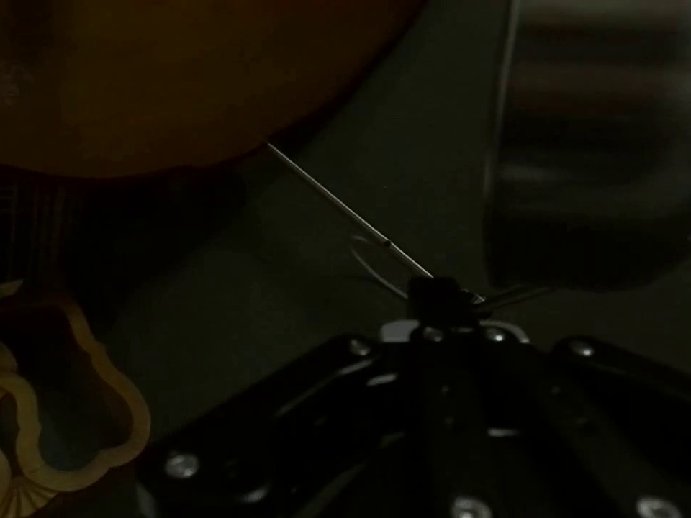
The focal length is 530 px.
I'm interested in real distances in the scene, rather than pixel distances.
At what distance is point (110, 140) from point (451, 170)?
0.55 metres

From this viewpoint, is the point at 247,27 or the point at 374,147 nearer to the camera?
the point at 247,27

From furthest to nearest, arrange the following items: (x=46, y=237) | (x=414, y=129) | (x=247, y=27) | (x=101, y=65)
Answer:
(x=46, y=237) > (x=414, y=129) > (x=247, y=27) > (x=101, y=65)

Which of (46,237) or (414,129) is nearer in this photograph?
(414,129)

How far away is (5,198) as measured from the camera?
994 millimetres

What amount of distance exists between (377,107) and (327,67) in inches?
5.08

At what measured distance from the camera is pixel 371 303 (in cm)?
94.0

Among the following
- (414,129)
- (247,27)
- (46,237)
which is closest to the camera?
(247,27)

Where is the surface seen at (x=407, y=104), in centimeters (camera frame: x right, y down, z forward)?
(11.5, -29.0, 99.4)

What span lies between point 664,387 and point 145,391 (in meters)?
1.08

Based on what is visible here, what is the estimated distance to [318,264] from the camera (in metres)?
1.00

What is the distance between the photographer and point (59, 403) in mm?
1016

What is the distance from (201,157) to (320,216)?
261 millimetres

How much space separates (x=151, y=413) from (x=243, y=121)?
0.59 metres

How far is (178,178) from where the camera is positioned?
2.939ft

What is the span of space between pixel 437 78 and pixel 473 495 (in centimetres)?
99.5

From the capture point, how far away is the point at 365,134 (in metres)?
1.01

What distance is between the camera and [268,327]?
1.01 metres

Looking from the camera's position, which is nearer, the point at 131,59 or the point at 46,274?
the point at 131,59

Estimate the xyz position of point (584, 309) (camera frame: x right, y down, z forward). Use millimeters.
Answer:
(342, 73, 763)

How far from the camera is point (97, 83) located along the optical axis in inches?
27.61

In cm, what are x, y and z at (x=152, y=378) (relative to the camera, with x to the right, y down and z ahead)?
(-38.9, 24.1, 105.3)

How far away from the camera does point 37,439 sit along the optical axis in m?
0.92
